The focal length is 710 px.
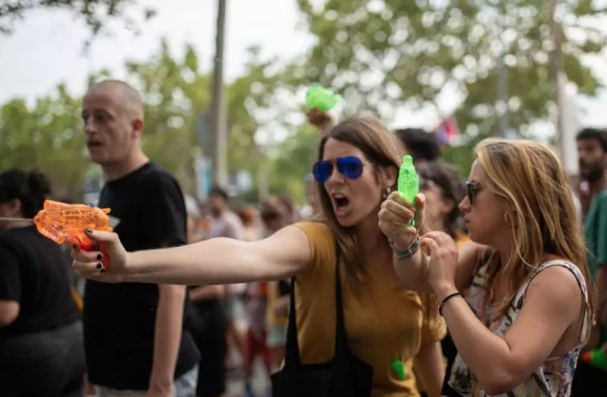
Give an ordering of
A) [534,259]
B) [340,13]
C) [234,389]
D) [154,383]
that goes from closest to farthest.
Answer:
[534,259]
[154,383]
[234,389]
[340,13]

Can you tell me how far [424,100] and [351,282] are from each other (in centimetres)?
1570

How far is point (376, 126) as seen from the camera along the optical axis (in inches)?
105

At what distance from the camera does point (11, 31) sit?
2592 millimetres

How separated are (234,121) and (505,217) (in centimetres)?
2411

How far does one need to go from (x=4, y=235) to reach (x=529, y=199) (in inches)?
84.9

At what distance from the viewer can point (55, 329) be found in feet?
10.5

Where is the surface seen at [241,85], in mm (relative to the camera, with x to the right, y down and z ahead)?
(-2128, -3886, 24203)

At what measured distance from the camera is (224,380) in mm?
6449

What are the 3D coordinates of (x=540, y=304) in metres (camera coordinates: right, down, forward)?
(0.70, 0.31, 2.09)

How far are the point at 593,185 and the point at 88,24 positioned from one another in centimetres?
340

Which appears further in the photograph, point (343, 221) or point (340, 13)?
point (340, 13)

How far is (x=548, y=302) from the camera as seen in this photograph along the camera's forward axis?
2090 millimetres

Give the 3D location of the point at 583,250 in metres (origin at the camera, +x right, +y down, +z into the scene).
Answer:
(0.93, 0.17, 2.34)

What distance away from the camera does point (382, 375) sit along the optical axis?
8.23 ft

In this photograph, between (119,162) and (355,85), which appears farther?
(355,85)

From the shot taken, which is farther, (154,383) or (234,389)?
(234,389)

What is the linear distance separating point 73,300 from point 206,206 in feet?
19.8

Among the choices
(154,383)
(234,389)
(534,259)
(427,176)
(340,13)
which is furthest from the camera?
(340,13)

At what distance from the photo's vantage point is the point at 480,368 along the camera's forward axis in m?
2.04

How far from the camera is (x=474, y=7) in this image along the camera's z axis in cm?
1567

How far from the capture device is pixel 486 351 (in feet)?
6.64

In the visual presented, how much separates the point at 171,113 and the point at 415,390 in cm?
2050
